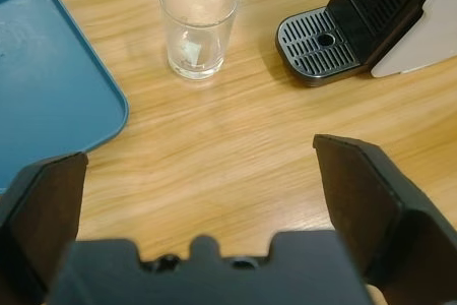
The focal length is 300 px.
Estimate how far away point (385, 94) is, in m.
0.348
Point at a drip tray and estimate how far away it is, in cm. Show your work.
Location: (312, 44)
Edge pixels: (296, 15), (332, 80)
Size in the image = sqrt((332 - 296)**2 + (80 - 15)**2) = 74 px
Actual size ~ 8.6 cm
Depth = focal length * actual size / size in the image = 300 * 8.6 / 74 = 34.9 cm
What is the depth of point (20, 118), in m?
0.314
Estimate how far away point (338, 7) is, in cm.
32.8
